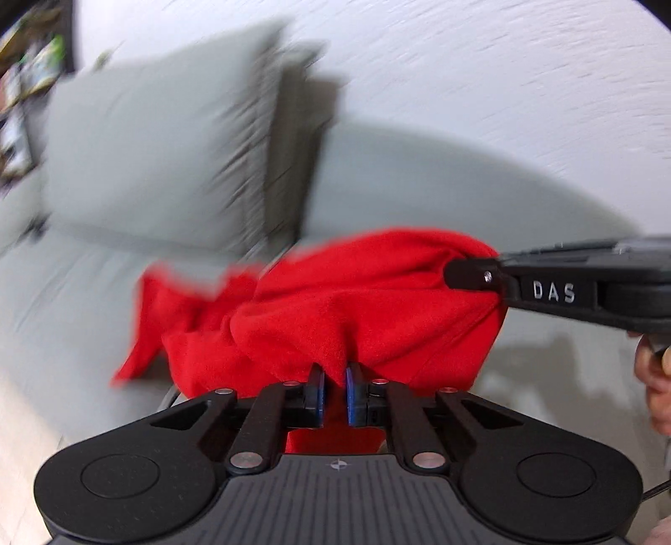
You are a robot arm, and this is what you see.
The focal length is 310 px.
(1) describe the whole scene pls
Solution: A bunched-up red cloth is held up in front of a light grey sofa with grey cushions, against a white textured wall. A black gripper is in the foreground, and a second black device marked DAS comes in from the right with someone's hand by it. Blurry shelves with items are in the top left.
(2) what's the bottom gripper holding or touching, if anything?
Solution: a red cloth
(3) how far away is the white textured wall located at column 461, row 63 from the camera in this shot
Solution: I'd say 0.506 m.
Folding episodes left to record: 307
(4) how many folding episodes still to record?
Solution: 307 episodes
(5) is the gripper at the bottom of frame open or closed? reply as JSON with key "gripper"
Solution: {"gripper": "closed"}
